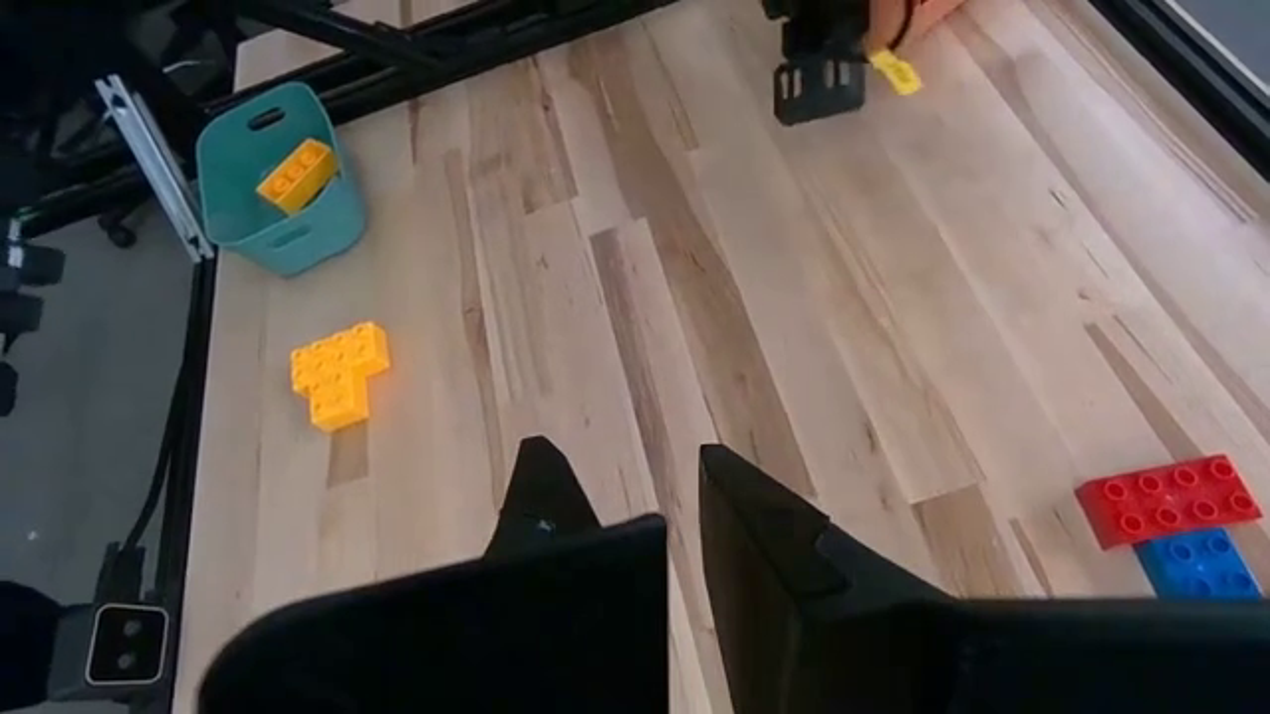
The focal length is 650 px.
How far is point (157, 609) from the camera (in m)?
0.391
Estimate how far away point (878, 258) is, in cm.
41.8
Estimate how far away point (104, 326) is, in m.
1.790
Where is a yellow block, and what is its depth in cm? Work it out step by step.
Location: (340, 373)
Edge pixels: (301, 395), (390, 361)
Apparent span = √((390 - 301)² + (395 - 361)²) = 95 px
True span ≈ 6.3 cm
Distance = focal length · true span / apparent span = 650 · 6.3 / 95 = 43.1 cm
